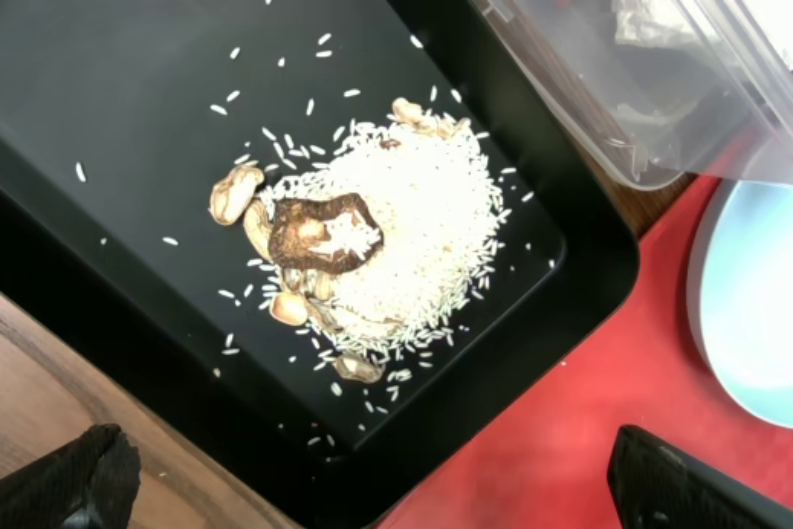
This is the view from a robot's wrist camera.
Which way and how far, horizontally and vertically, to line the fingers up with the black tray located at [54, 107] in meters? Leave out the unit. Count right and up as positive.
(-0.12, +0.05)
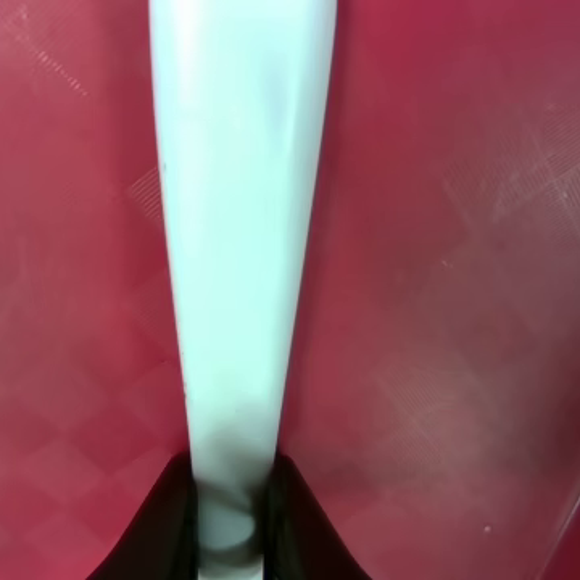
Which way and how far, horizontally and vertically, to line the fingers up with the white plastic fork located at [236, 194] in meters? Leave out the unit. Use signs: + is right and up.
(+0.00, +0.05)
